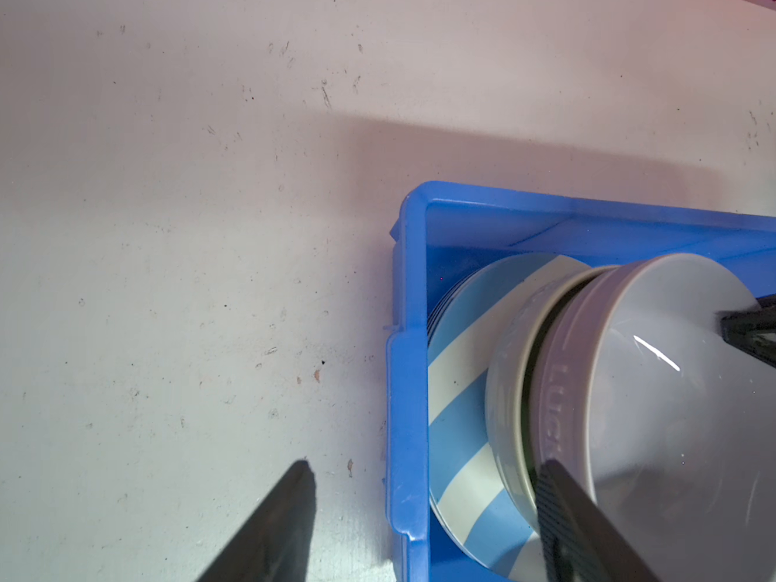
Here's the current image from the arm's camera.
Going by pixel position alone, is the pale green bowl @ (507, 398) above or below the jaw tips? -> Above.
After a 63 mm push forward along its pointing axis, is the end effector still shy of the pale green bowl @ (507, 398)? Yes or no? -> Yes.
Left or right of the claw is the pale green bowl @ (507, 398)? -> right
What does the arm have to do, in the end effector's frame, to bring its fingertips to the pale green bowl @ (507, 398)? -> 43 mm to the right, then 62 mm down, then 90 mm forward.
